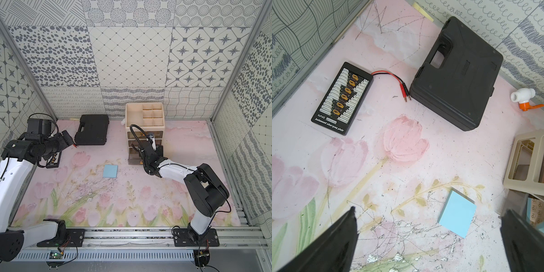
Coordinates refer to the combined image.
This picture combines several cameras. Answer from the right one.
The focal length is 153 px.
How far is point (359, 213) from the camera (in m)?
0.316
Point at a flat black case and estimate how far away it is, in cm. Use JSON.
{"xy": [455, 73], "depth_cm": 37.0}
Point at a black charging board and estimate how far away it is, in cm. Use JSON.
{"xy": [342, 97], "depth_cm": 32.9}
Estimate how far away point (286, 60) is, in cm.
32.3
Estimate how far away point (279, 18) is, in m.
0.266
